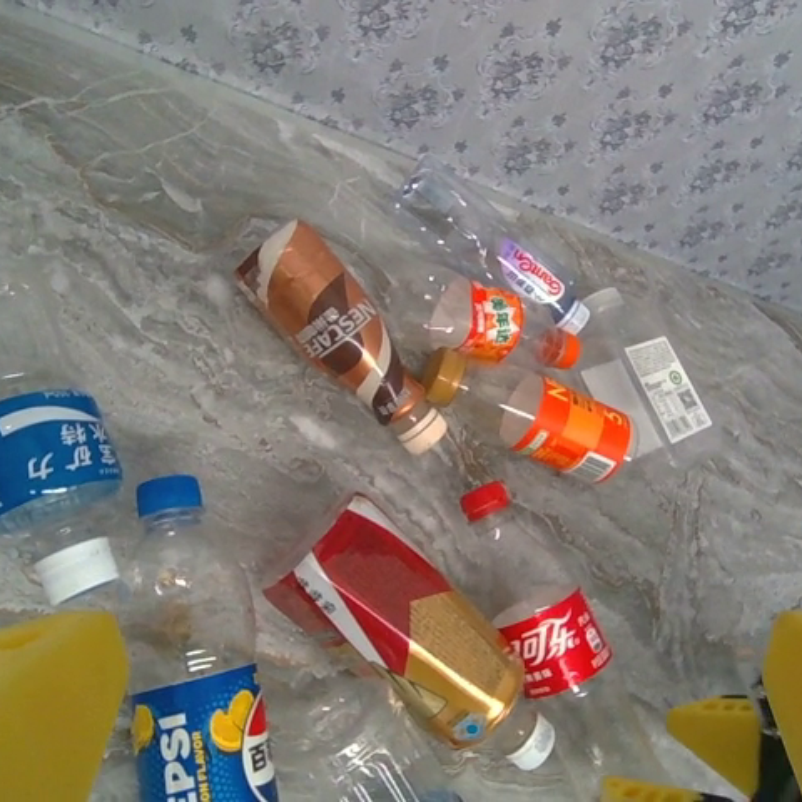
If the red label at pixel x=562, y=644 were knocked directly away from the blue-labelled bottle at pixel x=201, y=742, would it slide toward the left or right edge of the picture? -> right
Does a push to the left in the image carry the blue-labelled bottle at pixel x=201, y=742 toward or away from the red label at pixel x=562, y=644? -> away from
